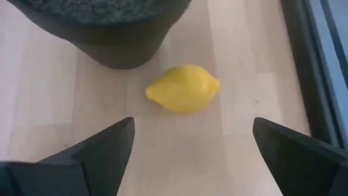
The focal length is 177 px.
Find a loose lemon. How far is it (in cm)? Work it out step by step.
Position in the image: (184, 88)
Edges: (167, 108), (202, 67)
Size in the image = sqrt((202 - 167)**2 + (108 - 67)**2) = 54 px
Actual size ~ 4.9 cm
Depth = focal length * actual size / size in the image = 177 * 4.9 / 54 = 16.1 cm
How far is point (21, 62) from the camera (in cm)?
16.4
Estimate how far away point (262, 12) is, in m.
0.235
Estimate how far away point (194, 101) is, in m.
0.154
